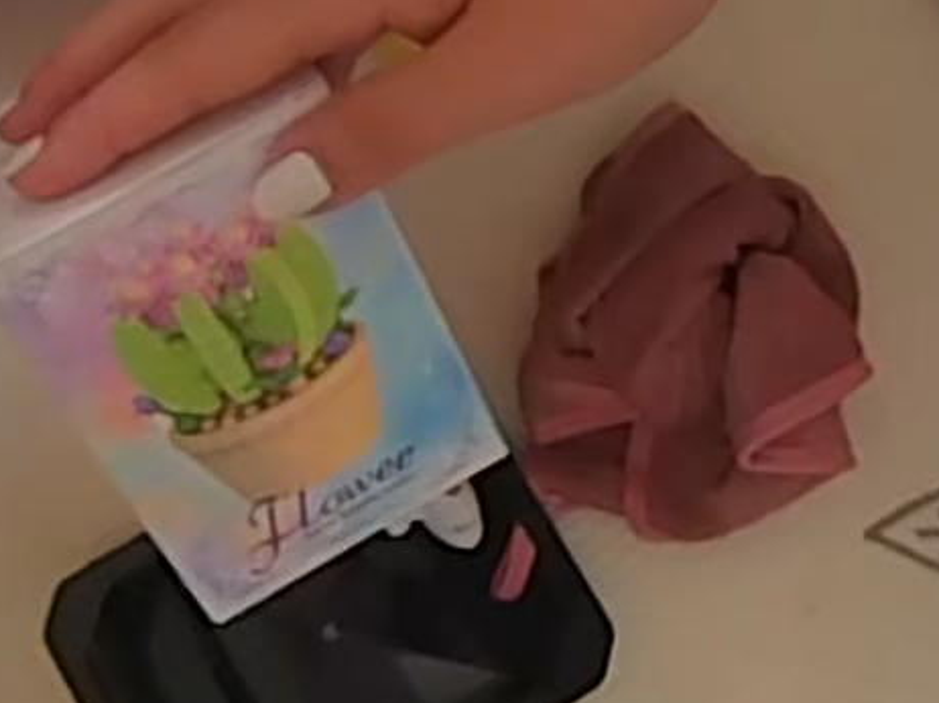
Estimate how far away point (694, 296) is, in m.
0.434
